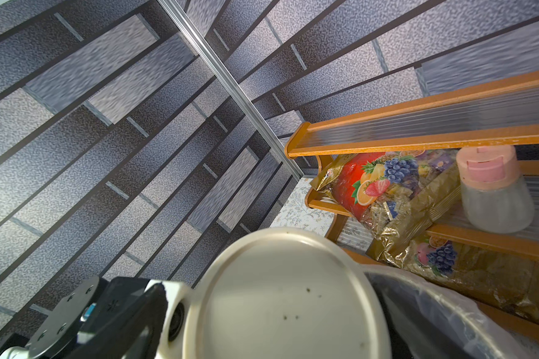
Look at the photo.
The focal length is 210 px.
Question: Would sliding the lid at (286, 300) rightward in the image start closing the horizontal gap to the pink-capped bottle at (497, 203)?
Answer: yes

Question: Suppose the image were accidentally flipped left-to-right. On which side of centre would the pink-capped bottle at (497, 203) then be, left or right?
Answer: left

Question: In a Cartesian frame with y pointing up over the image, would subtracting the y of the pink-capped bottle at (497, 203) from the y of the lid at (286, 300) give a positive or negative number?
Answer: negative

